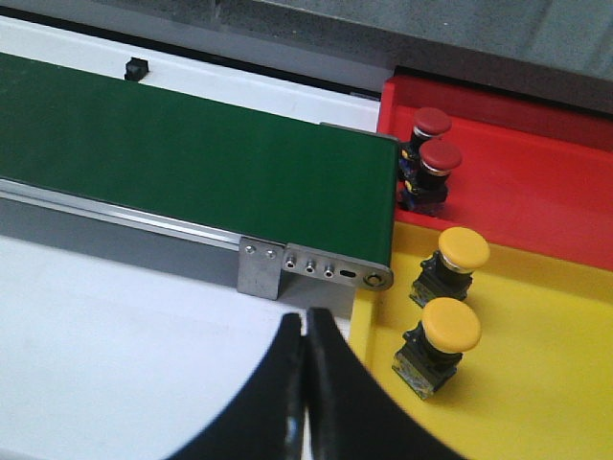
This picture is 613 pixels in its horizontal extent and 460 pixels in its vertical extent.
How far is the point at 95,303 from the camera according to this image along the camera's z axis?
366mm

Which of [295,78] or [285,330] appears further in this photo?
[295,78]

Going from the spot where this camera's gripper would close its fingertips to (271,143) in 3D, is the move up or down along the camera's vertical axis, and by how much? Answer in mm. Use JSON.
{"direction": "up", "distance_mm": 98}

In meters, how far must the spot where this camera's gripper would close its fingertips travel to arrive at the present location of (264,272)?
0.249

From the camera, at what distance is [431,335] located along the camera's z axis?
0.298 meters

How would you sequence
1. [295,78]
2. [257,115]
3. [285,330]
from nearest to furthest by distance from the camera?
[285,330] → [257,115] → [295,78]

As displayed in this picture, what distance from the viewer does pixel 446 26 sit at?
0.557m

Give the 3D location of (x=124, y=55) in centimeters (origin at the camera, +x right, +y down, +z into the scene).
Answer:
(-22.8, -20.8, 60.4)

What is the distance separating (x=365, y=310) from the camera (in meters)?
0.355

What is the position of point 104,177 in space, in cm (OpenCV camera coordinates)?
(-15.0, -3.1, 35.9)

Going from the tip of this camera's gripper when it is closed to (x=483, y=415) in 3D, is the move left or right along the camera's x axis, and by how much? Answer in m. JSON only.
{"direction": "right", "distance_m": 0.126}

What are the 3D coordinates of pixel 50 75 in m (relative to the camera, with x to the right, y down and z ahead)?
(-0.232, -0.132, 0.437)

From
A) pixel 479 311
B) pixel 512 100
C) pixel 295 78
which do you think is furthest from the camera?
pixel 295 78

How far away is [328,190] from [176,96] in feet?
0.568

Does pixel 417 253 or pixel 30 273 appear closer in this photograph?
pixel 30 273

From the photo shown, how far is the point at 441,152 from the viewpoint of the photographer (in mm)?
423

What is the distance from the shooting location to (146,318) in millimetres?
362

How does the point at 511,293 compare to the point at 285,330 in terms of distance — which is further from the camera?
the point at 511,293

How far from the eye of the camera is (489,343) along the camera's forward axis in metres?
0.383

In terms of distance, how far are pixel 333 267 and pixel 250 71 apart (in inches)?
14.50

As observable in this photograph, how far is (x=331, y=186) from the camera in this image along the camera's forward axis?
385 mm

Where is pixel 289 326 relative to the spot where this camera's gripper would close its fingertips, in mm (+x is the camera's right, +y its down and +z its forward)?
(-6, -9, -14)

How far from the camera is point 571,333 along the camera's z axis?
398mm

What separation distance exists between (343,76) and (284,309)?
1.115 ft

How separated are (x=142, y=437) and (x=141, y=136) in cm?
22.9

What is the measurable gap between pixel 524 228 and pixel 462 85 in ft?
0.657
